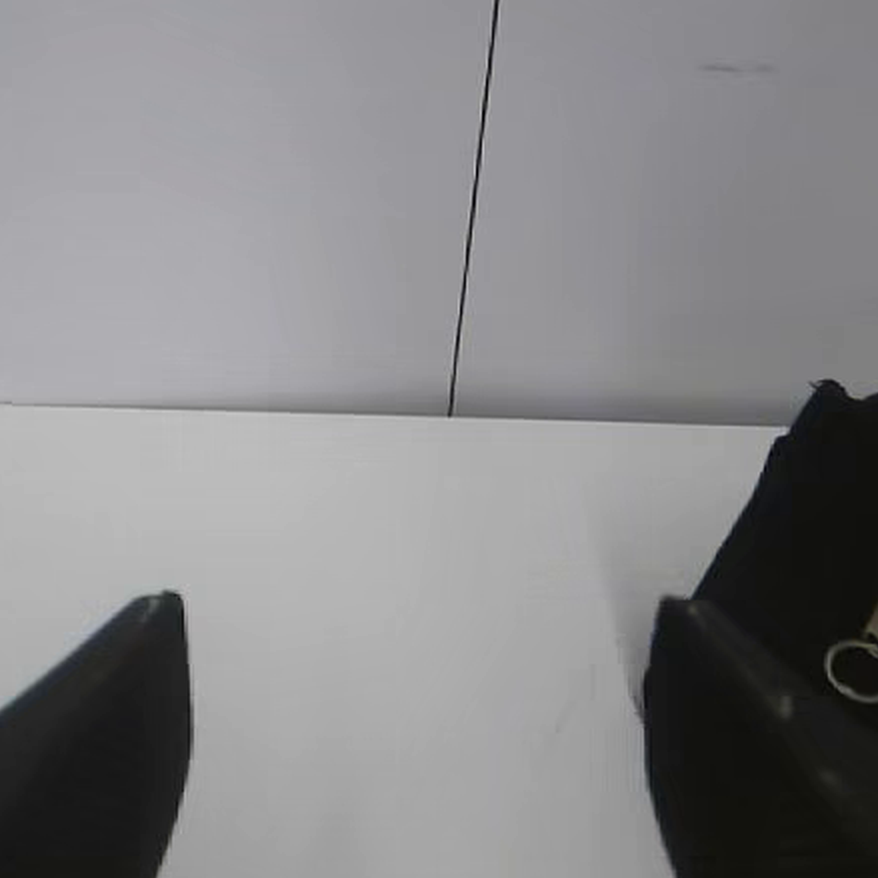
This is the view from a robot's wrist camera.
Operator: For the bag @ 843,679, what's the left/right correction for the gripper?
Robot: right 16.2cm
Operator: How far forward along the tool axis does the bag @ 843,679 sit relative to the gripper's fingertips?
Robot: 20.9cm
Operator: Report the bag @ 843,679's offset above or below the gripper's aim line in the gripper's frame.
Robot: down 15.0cm
